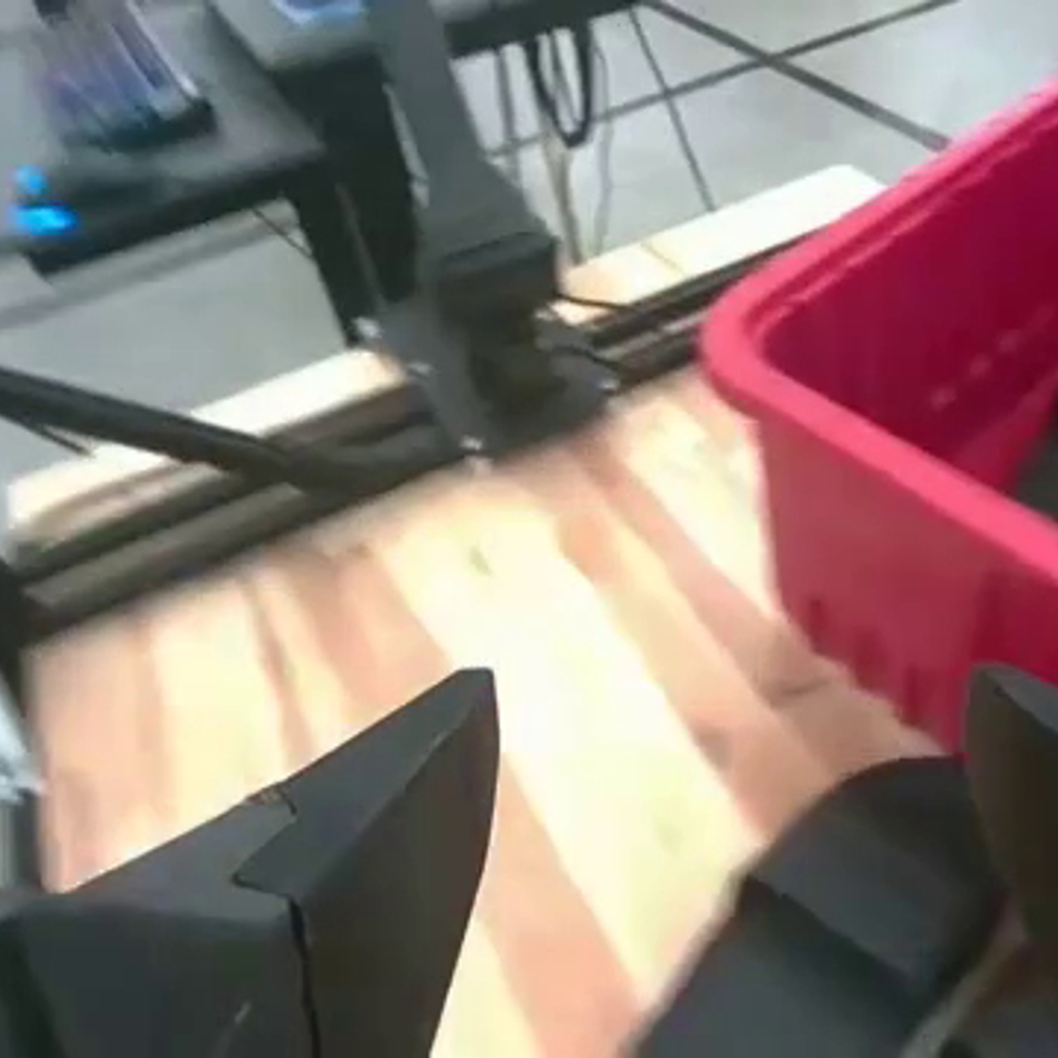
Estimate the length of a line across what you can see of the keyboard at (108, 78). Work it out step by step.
Physical size: about 14.3 cm
Opposite edges: (41, 101), (172, 58)
Size in pixels = sqrt((172 - 41)^2 + (101 - 58)^2) = 138 px
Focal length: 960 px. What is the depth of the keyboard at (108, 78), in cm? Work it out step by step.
Distance = focal length * physical size / size in pixels = 960 * 14.3 / 138 = 99.5 cm
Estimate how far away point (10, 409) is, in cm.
51.9
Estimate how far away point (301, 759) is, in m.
0.525
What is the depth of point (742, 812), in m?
0.474
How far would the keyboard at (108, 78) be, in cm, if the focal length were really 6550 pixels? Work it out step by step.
Distance = focal length * physical size / size in pixels = 6550 * 14.3 / 138 = 678.7 cm
